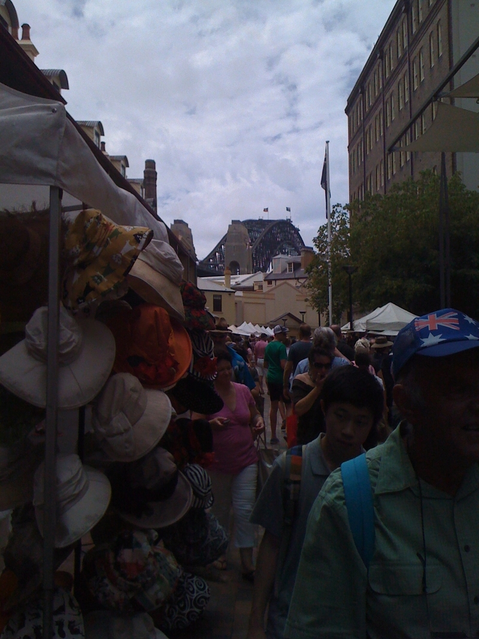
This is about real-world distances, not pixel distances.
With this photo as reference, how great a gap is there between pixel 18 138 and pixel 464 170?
34.0 metres

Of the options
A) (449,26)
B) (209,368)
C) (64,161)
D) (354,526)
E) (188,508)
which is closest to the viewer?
(354,526)

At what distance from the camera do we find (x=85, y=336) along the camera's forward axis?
8.86 ft

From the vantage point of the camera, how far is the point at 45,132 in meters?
2.45

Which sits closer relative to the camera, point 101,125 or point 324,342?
point 324,342

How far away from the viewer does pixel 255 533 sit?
478cm

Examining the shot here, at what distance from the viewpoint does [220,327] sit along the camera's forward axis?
6746mm

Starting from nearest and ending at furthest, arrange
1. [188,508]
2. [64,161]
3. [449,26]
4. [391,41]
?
[64,161] → [188,508] → [449,26] → [391,41]

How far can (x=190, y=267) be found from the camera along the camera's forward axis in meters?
6.01

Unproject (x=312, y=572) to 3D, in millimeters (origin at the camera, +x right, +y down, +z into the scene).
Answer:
(186, 644, 1489)

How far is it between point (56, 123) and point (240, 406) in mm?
2975

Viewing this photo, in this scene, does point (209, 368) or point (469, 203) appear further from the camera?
point (469, 203)

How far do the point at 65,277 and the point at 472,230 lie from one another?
83.4 ft

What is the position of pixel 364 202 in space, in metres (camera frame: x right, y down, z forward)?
(6.34, -5.90, 29.62)

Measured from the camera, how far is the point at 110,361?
2.66m

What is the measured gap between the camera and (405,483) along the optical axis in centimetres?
146

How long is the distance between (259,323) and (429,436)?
2664 inches

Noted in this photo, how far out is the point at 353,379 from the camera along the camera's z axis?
103 inches

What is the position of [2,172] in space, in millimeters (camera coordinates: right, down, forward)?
(-985, -610, 2438)

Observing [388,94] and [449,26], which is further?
[388,94]

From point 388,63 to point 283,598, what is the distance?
4839cm

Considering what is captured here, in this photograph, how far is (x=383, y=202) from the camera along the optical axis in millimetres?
28484

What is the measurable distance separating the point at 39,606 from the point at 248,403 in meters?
2.66
